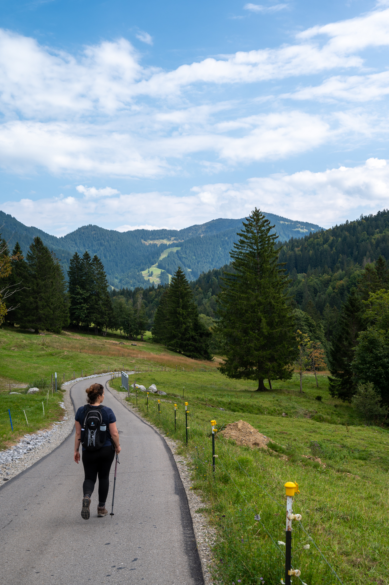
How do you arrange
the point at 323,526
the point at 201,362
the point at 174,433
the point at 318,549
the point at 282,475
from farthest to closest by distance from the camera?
the point at 201,362
the point at 174,433
the point at 282,475
the point at 323,526
the point at 318,549

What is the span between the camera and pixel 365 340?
33156 millimetres

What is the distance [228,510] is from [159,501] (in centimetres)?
184

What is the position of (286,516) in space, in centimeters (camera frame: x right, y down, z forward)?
(155, 379, 572)

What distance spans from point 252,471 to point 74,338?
206 ft

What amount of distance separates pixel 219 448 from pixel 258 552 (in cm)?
607

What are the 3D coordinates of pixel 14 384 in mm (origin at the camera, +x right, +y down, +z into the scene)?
(-15757, 8079, 29719)

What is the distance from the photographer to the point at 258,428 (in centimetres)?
1862

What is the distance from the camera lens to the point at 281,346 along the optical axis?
3359 cm

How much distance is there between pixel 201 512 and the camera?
6.51 meters

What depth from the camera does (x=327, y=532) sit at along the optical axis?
534 centimetres

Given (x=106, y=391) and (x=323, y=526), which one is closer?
(x=323, y=526)

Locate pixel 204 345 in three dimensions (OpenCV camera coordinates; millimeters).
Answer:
(1994, 10936, 69562)

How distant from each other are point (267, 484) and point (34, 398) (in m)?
19.2

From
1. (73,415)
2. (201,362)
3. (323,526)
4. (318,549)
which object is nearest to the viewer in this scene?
(318,549)

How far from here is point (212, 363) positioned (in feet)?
223

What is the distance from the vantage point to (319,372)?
73750mm

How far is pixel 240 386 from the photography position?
1609 inches

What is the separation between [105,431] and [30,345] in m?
47.5

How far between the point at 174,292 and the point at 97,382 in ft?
121

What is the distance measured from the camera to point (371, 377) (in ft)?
102

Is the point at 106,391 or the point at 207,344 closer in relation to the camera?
the point at 106,391

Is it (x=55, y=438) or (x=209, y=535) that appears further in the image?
(x=55, y=438)
